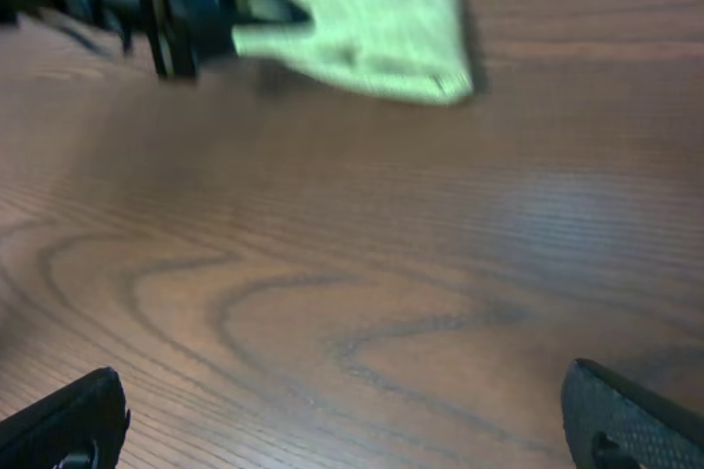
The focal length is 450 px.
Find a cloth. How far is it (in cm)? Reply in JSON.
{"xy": [412, 60], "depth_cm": 31.7}
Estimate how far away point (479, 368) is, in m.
0.24
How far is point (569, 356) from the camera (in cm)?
22.5
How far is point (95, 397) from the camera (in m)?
0.09
